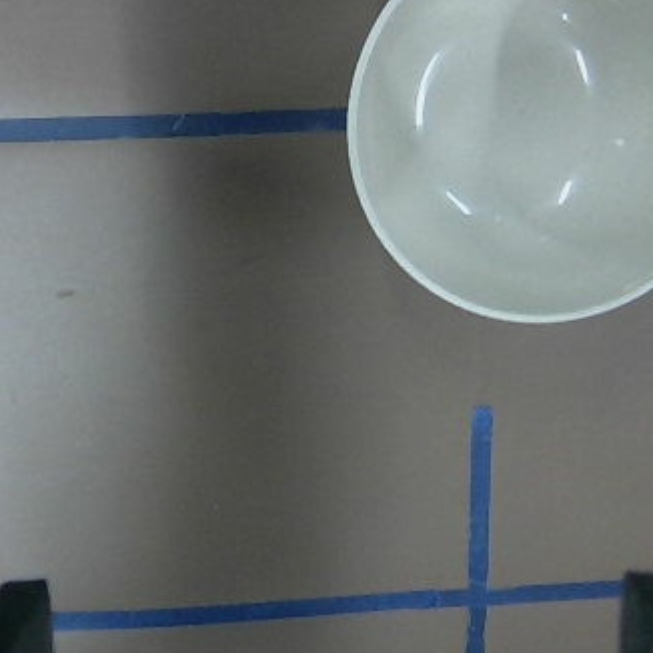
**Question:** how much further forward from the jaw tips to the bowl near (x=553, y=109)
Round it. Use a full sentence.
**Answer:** The forward distance from the fingertips along the gripper's pointing direction to the bowl near (x=553, y=109) is 10 inches.

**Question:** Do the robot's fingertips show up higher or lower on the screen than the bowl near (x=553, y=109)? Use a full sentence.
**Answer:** In the image, the robot's fingertips appear lower than the bowl near (x=553, y=109).

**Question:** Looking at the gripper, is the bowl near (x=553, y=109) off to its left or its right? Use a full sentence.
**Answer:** Relative to the gripper, the bowl near (x=553, y=109) is on the right.

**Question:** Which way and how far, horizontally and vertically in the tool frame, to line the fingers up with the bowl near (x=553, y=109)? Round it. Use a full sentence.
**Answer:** The in-plane displacement from the gripper axis to the bowl near (x=553, y=109) amounts to 4 inches right and 4 inches up.

